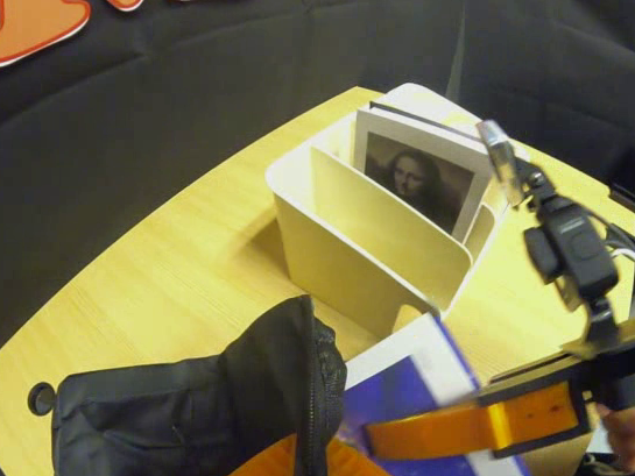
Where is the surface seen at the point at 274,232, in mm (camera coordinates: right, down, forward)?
(-67, -11, 584)

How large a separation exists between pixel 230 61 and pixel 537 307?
0.638m

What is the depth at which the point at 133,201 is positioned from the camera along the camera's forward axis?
1.826 feet

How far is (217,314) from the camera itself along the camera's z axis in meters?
0.479

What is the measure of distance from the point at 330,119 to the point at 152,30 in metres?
0.506

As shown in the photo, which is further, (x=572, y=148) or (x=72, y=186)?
(x=572, y=148)

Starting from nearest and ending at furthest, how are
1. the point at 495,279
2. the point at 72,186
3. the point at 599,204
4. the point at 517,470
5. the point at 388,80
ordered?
the point at 517,470
the point at 72,186
the point at 495,279
the point at 599,204
the point at 388,80

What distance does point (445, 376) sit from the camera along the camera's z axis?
0.668 feet

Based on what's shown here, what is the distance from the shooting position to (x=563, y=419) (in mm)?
128

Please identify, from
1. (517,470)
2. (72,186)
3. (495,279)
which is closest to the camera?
(517,470)

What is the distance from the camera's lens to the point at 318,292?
0.488 m

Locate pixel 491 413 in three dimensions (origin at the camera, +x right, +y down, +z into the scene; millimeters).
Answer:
(86, 92, 147)

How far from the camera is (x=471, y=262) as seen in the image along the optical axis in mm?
391

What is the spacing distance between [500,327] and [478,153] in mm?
275

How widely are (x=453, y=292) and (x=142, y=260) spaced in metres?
0.465

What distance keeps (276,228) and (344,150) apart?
180 mm

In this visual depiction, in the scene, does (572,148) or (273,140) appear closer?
(273,140)

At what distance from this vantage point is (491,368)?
41.8 centimetres

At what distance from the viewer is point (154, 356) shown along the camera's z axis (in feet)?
1.418

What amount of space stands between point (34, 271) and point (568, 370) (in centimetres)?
61.3

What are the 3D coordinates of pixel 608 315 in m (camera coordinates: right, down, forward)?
(0.167, 0.040, 0.161)

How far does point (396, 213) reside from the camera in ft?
1.382

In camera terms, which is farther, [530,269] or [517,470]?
[530,269]
